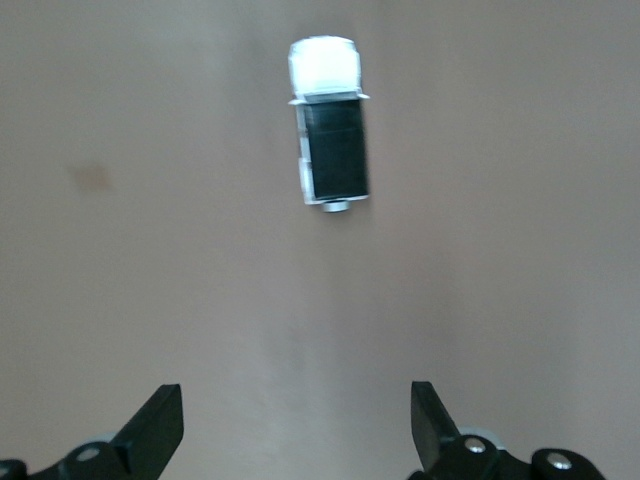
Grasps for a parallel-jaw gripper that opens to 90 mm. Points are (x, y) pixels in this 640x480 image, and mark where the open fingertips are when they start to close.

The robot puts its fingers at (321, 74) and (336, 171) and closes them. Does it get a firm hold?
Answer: No

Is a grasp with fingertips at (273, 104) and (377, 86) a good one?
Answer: Yes

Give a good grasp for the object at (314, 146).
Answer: [[286, 126], [371, 117]]

